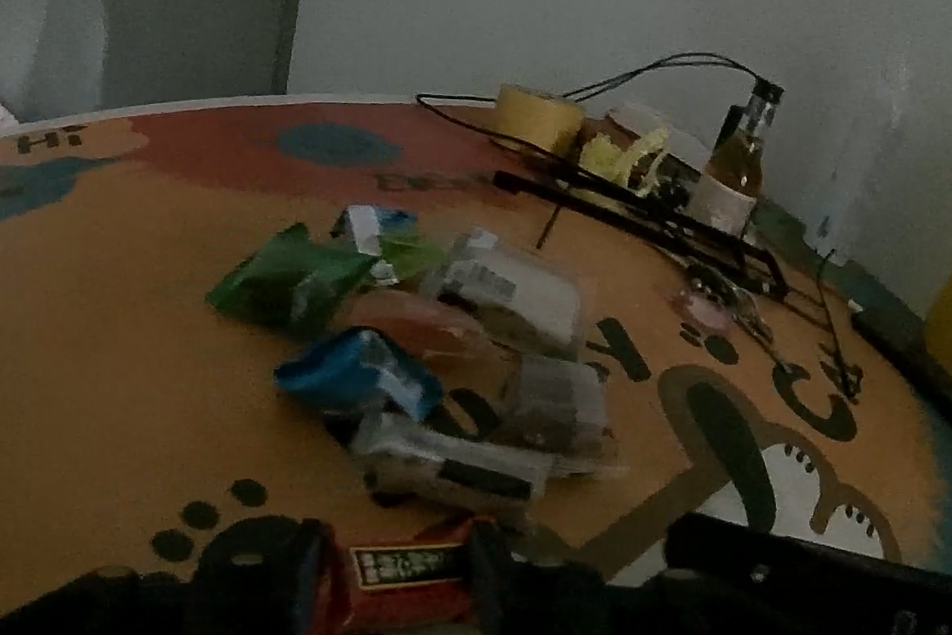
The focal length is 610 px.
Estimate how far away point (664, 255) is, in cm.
39.7
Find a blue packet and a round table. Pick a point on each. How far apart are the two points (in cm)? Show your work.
Blue packet: at (357, 375), depth ≈ 19.8 cm
Round table: at (76, 349), depth ≈ 22.0 cm
Offset in the image plane ≈ 11.6 cm
Depth offset = 22.0 − 19.8 = 2.2 cm
Distance = √(offset in the image plane² + depth offset²) = √(11.6² + 2.2²) = 11.8 cm
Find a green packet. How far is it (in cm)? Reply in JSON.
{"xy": [291, 280], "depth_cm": 23.4}
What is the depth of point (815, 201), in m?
0.616
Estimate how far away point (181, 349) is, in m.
0.232
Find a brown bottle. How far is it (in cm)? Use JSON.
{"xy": [740, 171], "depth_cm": 40.6}
